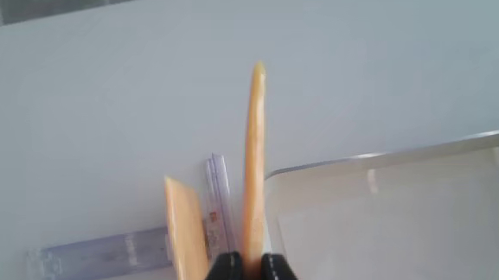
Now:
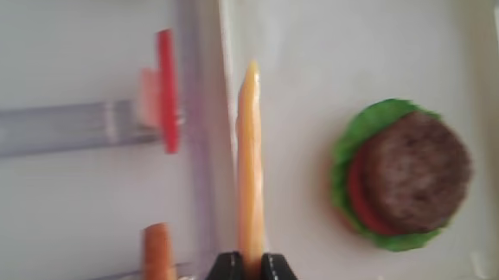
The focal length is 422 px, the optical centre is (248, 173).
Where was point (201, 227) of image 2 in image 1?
out of view
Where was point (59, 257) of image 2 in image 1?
out of view
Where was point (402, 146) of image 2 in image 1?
out of view
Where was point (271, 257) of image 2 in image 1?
on the gripper
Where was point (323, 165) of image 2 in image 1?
out of view
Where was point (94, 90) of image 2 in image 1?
out of view
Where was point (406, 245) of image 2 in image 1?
out of view
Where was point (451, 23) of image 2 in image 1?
out of view
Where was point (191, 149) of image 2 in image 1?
out of view
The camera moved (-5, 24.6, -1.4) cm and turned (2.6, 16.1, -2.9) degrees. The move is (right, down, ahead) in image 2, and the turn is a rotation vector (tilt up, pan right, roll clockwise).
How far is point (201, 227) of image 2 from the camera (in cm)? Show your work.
In image 1: out of view, so can't triangulate
Depth by eye ≈ 32.9 cm
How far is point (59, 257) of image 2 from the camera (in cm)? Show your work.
In image 1: out of view, so can't triangulate
Depth by eye ≈ 30.5 cm
